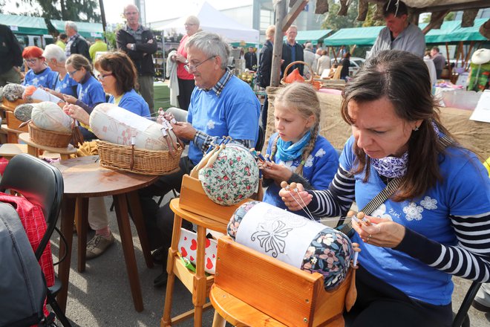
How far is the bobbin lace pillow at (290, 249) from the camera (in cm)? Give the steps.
Edges: (236, 209), (349, 268)
True size ~ 39.0 cm
Size in the image = sqrt((349 - 236)**2 + (268 - 209)**2) = 127 px
Focal length ~ 310 px
Distance = focal length * true size / size in the image = 310 * 39.0 / 127 = 95.2 cm
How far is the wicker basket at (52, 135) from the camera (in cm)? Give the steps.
Edges: (28, 130), (70, 142)
True size ~ 32.3 cm
Size in the image = sqrt((70 - 28)**2 + (142 - 130)**2) = 44 px
Distance = focal length * true size / size in the image = 310 * 32.3 / 44 = 227.6 cm
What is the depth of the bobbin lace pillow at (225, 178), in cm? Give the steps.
Edges: (228, 142), (228, 205)
True size ~ 26.8 cm
Size in the image = 205 - 142 = 63 px
Distance = focal length * true size / size in the image = 310 * 26.8 / 63 = 131.9 cm
